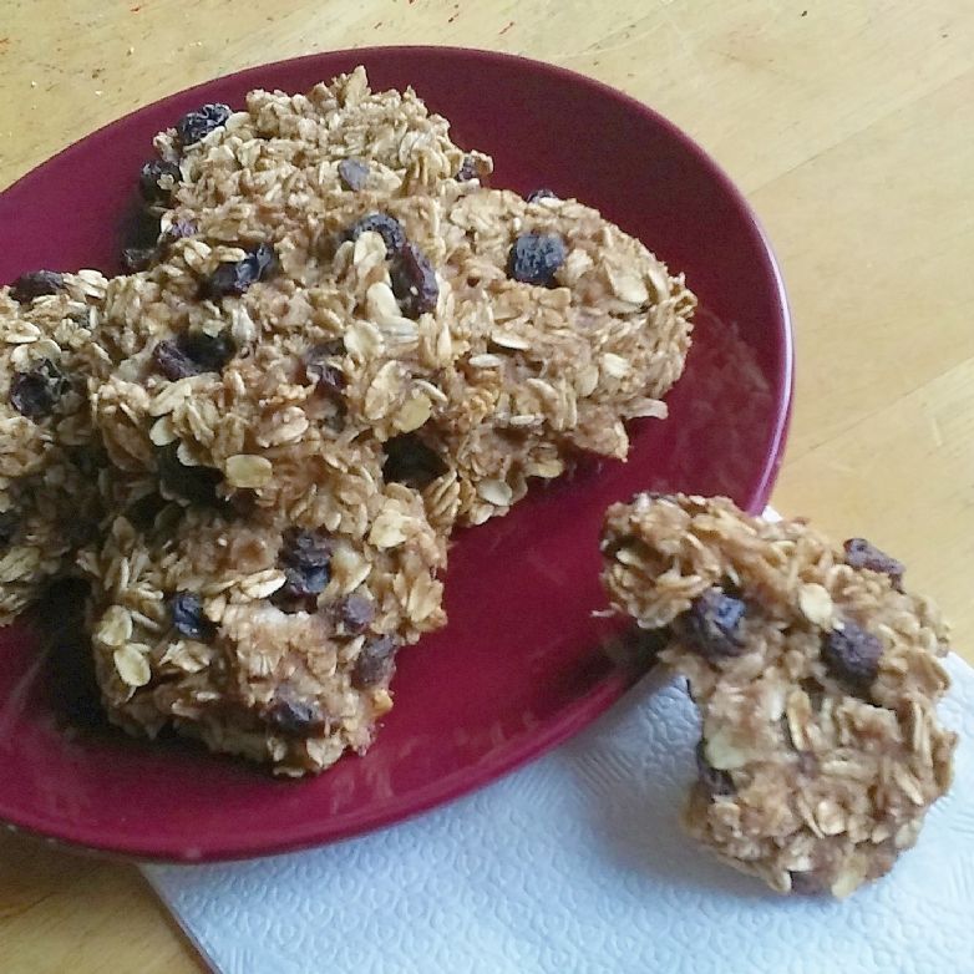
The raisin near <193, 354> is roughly 0.7 centimeters across.
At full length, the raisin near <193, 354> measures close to 1.5 centimeters.
